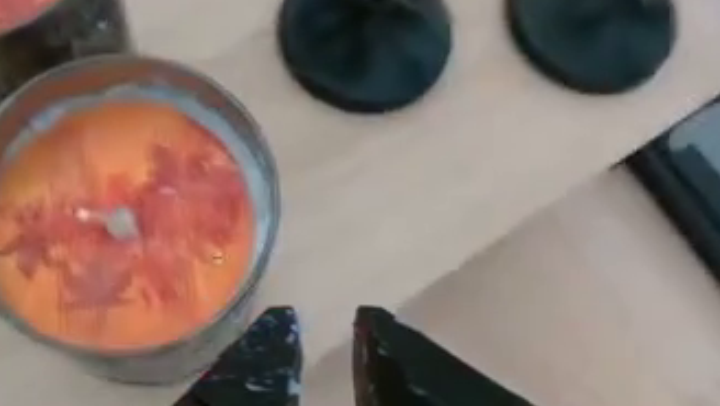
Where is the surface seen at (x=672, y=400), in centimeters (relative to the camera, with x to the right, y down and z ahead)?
(17.1, 11.0, 42.2)

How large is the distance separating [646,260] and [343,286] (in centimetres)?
25.8

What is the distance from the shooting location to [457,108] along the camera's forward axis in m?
0.285

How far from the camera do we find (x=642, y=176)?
0.459 metres

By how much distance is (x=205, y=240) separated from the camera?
0.181 m

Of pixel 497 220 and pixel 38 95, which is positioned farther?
pixel 497 220

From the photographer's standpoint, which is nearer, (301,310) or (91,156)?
(91,156)

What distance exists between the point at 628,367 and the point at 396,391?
0.376 m

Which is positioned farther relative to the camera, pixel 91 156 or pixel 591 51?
pixel 591 51

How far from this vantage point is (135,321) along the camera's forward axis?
0.557 ft

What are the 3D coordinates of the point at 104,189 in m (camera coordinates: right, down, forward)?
(-0.068, -0.004, 0.179)

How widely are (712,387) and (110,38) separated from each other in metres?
0.382

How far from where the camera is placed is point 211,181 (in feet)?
0.610

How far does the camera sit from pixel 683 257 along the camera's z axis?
1.479 feet

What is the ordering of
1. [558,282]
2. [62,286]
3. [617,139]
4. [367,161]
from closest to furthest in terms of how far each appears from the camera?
[62,286], [367,161], [617,139], [558,282]

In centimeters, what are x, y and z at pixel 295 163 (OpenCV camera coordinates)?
(-2.5, -1.5, 26.5)

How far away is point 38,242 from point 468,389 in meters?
0.132

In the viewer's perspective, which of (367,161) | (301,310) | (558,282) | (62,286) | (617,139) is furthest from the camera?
(558,282)

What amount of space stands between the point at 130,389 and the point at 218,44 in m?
0.135

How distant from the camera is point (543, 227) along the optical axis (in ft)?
1.443

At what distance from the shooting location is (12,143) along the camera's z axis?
0.171m

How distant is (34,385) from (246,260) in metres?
0.101

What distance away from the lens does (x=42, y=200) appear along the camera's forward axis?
0.175m
